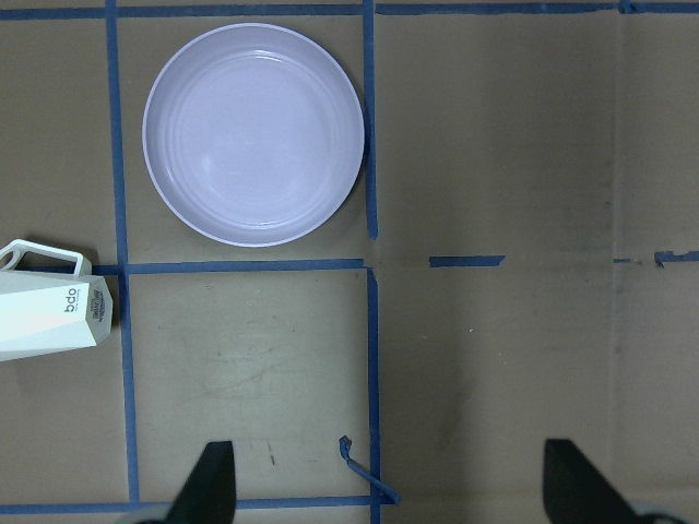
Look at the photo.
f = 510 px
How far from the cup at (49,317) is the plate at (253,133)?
23.9 centimeters
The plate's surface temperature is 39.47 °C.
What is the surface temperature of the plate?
The plate's surface temperature is 39.47 °C.
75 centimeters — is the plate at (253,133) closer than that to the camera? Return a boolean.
True
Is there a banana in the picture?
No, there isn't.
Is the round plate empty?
Yes, it's empty.
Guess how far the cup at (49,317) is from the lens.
42.3 centimeters
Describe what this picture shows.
A pale lavender plate and a white angular mug with a handle lie on a brown surface marked with strips of blue tape, with dark gripper fingers at the bottom edge.
